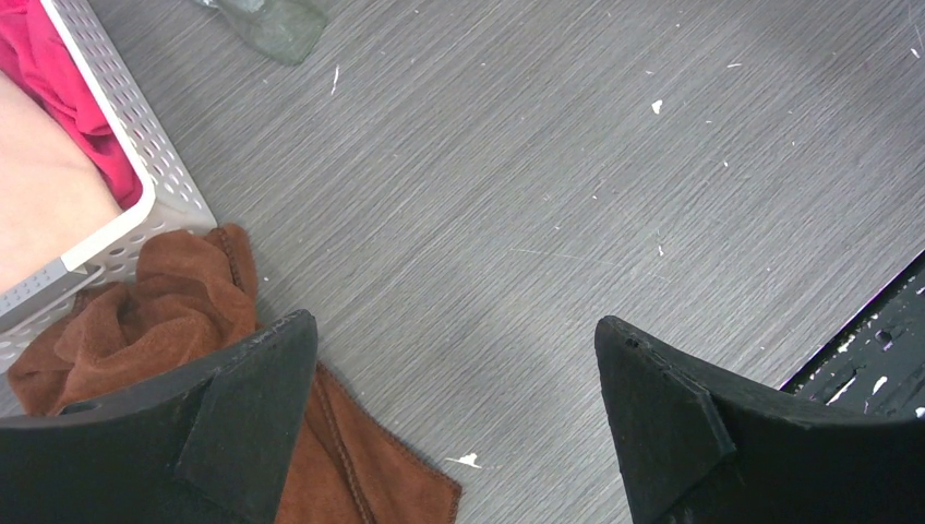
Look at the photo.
To line up with the white basket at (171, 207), the gripper must shift left.
Measured at the fingertips, my distance to the brown cloth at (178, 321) is 7.8 inches.
